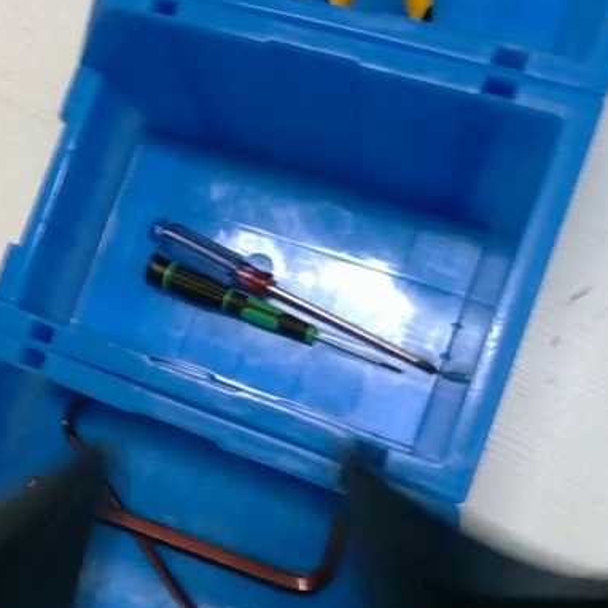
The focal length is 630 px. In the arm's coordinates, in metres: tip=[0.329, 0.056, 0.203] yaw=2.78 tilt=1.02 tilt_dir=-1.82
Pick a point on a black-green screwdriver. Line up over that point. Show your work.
Black-green screwdriver: at (164, 274)
Spot straight below the gripper: (269, 454)
Error right in the picture ≈ -0.071 m
Error up in the picture ≈ 0.096 m
Picture right, in the arm's axes = (cos(yaw), sin(yaw)) = (cos(2.78), sin(2.78)) = (-0.935, 0.354)
Picture up, in the arm's axes = (-sin(yaw), cos(yaw)) = (-0.354, -0.935)
Move = error right × picture right + error up × picture up = -0.071 × (-0.935, 0.354) + 0.096 × (-0.354, -0.935) = (0.032, -0.115) m
Target = tip + move = (0.329, 0.056) + (0.032, -0.115) = (0.361, -0.059) m
Length of the move = √(0.032² + (-0.115)²) = 0.119 m
Lined up before moving (within 0.02 m)? 0.119 ≥ 0.02, so no
